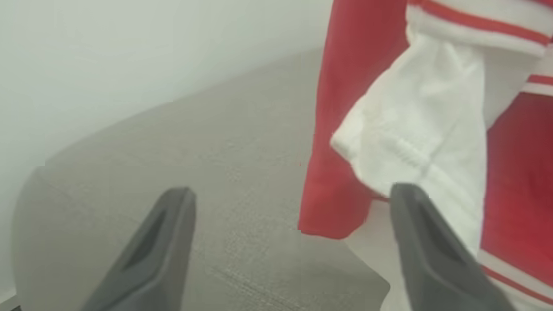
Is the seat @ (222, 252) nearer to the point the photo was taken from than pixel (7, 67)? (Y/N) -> Y
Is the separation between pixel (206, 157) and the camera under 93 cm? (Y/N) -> Y
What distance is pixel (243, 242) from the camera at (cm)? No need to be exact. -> Depth: 42 cm.
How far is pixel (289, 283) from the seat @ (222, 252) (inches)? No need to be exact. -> roughly 3 in
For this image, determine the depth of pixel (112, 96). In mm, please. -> Close to 801 mm.
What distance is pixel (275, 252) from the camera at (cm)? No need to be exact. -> I'd estimate 41 cm.
